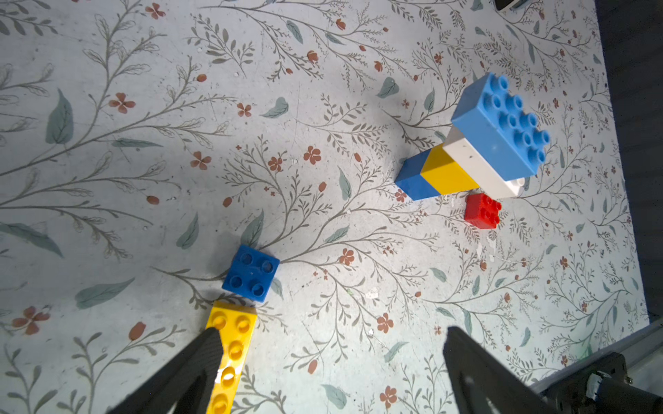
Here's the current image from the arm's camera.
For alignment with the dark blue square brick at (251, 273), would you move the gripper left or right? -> Going by the photo, left.
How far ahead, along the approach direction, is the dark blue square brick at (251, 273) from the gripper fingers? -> Roughly 7.0cm.
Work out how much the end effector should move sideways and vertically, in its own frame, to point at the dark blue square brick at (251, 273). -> The gripper should go 5.8cm left and 3.0cm down.
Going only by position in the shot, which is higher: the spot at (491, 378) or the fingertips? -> In the shot, the fingertips appear higher than the spot at (491, 378).
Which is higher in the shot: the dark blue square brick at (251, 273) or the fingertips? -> In the shot, the dark blue square brick at (251, 273) appears higher than the fingertips.
